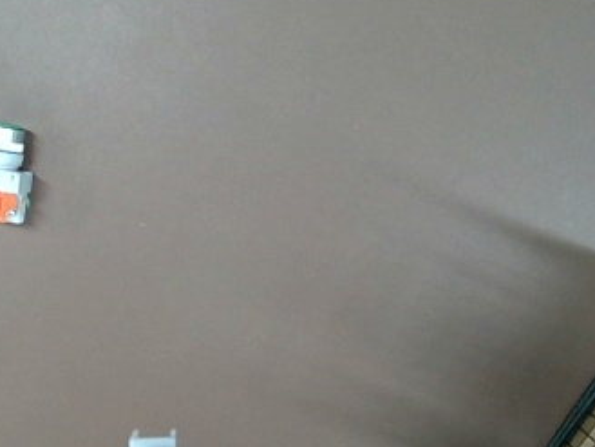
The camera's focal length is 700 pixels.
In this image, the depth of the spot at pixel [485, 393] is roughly 50.4 cm.
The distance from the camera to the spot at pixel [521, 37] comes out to 48.1 cm.
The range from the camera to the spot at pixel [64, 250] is 47.2 cm.
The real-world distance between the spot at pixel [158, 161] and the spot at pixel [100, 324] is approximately 12.1 cm.
